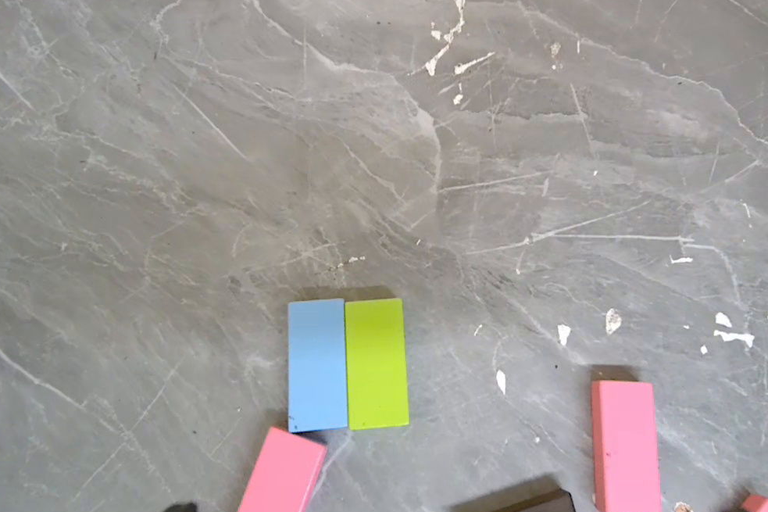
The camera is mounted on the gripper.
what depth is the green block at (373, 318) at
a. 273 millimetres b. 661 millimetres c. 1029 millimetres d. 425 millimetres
a
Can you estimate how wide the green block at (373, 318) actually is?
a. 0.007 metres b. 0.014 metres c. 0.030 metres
c
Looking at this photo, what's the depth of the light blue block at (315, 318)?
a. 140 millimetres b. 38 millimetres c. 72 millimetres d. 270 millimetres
d
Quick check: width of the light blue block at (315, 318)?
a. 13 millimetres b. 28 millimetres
b
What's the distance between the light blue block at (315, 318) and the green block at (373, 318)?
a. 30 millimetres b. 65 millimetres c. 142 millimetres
a
